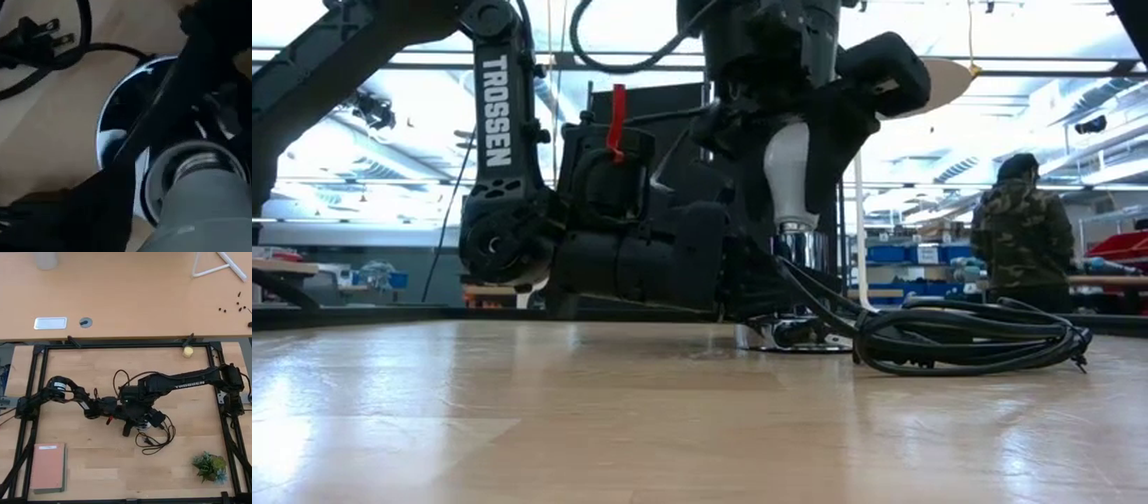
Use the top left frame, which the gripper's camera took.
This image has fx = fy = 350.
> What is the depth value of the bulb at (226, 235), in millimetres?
62 millimetres
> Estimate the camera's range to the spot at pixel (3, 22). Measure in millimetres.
212 millimetres
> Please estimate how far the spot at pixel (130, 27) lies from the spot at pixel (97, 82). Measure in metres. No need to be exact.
0.04 metres
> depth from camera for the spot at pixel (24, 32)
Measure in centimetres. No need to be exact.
21 centimetres
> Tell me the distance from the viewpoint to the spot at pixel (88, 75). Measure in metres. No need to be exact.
0.21 metres
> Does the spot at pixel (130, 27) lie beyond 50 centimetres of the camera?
no
